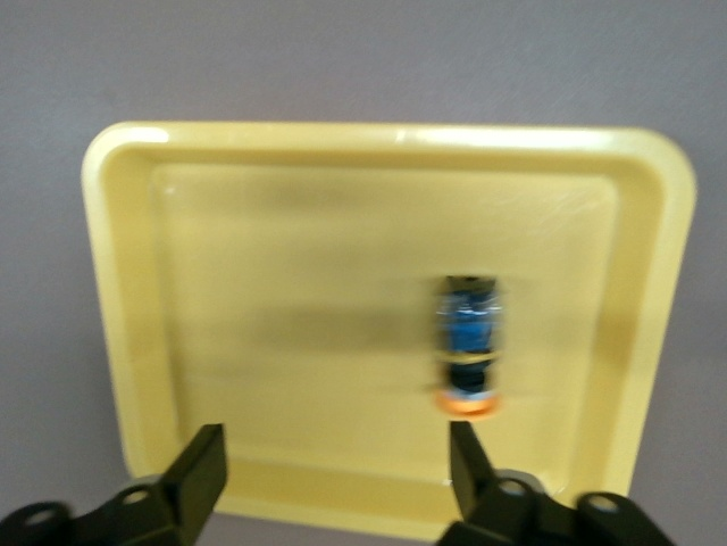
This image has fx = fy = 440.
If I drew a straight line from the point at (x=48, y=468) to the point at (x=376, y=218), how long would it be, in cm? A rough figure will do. 35 cm
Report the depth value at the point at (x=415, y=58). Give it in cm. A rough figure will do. 24 cm
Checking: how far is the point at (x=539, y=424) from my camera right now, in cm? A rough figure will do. 29 cm
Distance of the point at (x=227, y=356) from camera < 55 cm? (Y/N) Y
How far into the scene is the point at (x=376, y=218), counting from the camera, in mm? 265 mm
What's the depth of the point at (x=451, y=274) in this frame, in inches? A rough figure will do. 11 in
